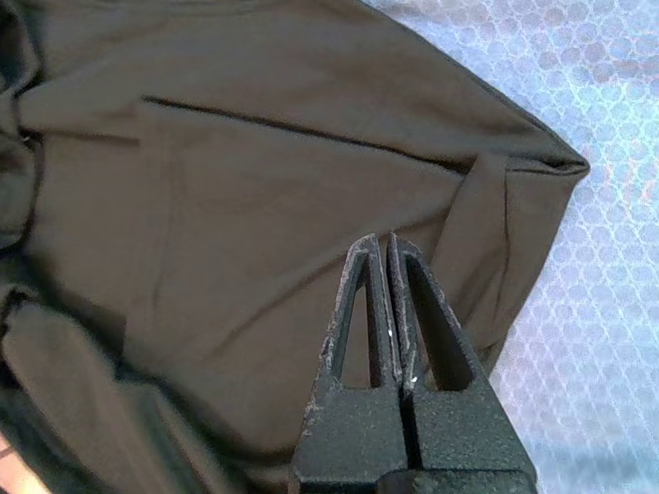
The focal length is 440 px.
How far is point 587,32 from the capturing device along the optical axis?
167 mm

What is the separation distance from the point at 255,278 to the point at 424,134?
10.0 centimetres

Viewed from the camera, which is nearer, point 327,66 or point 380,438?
point 380,438

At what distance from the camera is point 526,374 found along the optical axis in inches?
7.41

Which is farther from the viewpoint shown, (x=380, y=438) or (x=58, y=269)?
(x=58, y=269)

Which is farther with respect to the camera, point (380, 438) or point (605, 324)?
point (605, 324)

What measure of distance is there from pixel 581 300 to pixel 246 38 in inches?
7.54

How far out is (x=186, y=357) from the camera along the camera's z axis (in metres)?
0.223

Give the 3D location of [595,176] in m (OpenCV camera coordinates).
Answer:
(0.106, -0.028, 0.171)

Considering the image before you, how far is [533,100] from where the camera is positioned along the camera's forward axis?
17.9 cm

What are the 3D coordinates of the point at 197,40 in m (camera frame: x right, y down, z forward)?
(-0.065, -0.101, 0.219)

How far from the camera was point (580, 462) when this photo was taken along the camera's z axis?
18.3cm

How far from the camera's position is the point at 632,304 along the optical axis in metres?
0.169

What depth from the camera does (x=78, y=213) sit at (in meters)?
0.249

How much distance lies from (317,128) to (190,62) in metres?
0.069

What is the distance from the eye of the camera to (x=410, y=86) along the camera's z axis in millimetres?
190

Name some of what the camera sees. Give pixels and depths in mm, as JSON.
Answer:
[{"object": "black cloth", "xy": [215, 205], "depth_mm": 212}]

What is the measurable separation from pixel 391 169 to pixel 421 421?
135mm
